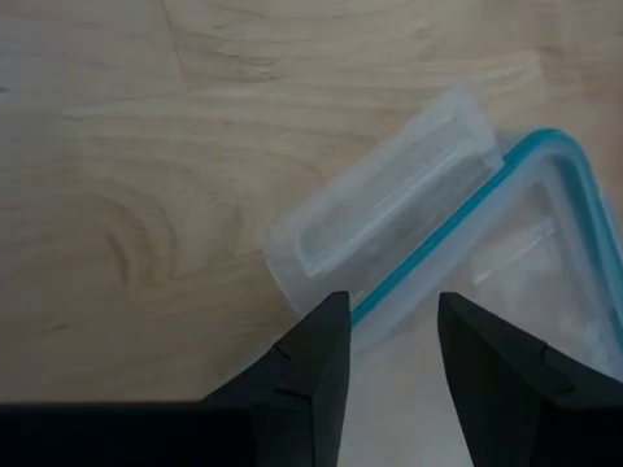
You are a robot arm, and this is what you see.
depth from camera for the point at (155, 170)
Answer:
10.4 centimeters.
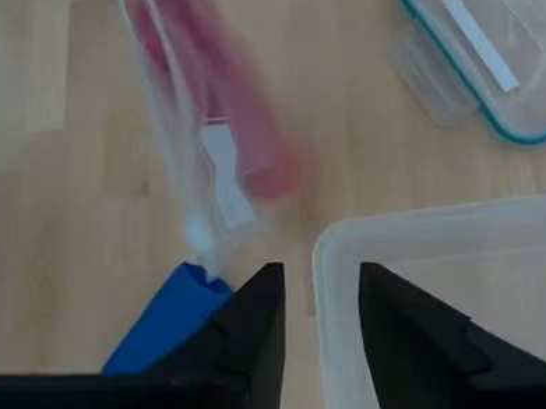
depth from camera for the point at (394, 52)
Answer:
36.6 centimeters.
